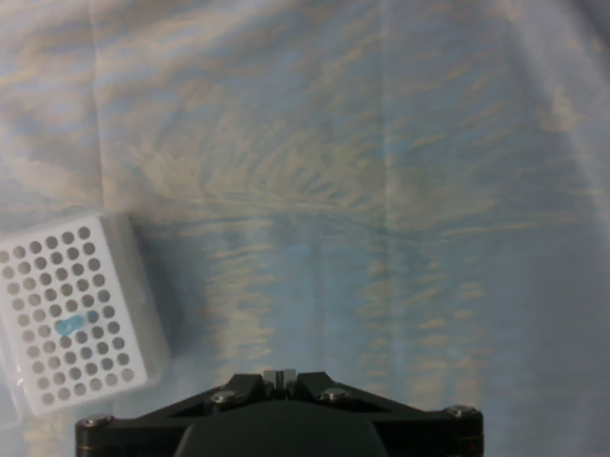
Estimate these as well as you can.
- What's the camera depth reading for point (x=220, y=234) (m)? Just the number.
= 0.420
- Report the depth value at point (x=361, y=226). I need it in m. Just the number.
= 0.424
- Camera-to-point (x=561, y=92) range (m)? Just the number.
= 0.423
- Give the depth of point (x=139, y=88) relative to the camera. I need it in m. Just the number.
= 0.412
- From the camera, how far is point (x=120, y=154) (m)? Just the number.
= 0.414
